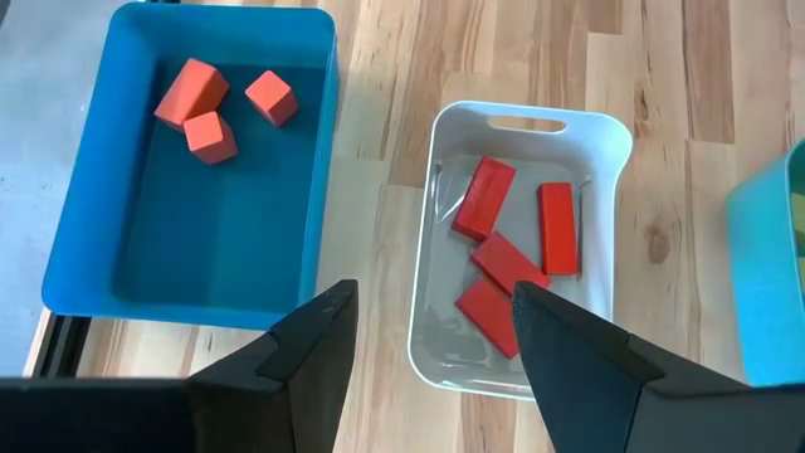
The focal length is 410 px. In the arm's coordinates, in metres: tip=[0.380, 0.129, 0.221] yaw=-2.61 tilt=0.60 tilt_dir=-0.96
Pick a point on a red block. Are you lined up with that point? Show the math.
Red block: pixel (473, 224)
Going straight down, the gripper lands at: (435, 323)
Offset right in the image: about 0.030 m
Offset up in the image: about 0.075 m
Image right, in the arm's axes = (cos(yaw), sin(yaw)) = (cos(-2.61), sin(-2.61)) = (-0.862, -0.507)
Image up, in the arm's axes = (-sin(yaw), cos(yaw)) = (0.507, -0.862)
Move = offset right * image right + offset up * image up = 0.030 * (-0.862, -0.507) + 0.075 * (0.507, -0.862) = (0.012, -0.080) m
Goal = tip + move = (0.380, 0.129) + (0.012, -0.080) = (0.392, 0.049) m
Distance to move = sqrt(0.012^2 + (-0.080)^2) = 0.081 m
Lined up (within 0.02 m)? 0.081 >= 0.02, so no
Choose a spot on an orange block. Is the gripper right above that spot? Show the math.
Orange block: pixel (199, 87)
Going straight down, the gripper lands at: (435, 323)
Offset right in the image: about -0.200 m
Offset up in the image: about 0.199 m
Image right, in the arm's axes = (cos(yaw), sin(yaw)) = (cos(-2.61), sin(-2.61)) = (-0.862, -0.507)
Image up, in the arm's axes = (-sin(yaw), cos(yaw)) = (0.507, -0.862)
Move = offset right * image right + offset up * image up = -0.200 * (-0.862, -0.507) + 0.199 * (0.507, -0.862) = (0.273, -0.070) m
Goal = tip + move = (0.380, 0.129) + (0.273, -0.070) = (0.653, 0.059) m
Distance to move = sqrt(0.273^2 + (-0.070)^2) = 0.282 m
Lined up (within 0.02 m)? 0.282 >= 0.02, so no
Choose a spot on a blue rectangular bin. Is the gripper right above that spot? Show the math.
Blue rectangular bin: pixel (189, 237)
Going straight down, the gripper lands at: (435, 323)
Offset right in the image: about -0.213 m
Offset up in the image: about 0.074 m
Image right, in the arm's axes = (cos(yaw), sin(yaw)) = (cos(-2.61), sin(-2.61)) = (-0.862, -0.507)
Image up, in the arm's axes = (-sin(yaw), cos(yaw)) = (0.507, -0.862)
Move = offset right * image right + offset up * image up = -0.213 * (-0.862, -0.507) + 0.074 * (0.507, -0.862) = (0.221, 0.044) m
Goal = tip + move = (0.380, 0.129) + (0.221, 0.044) = (0.601, 0.173) m
Distance to move = sqrt(0.221^2 + 0.044^2) = 0.225 m
Lined up (within 0.02 m)? 0.225 >= 0.02, so no
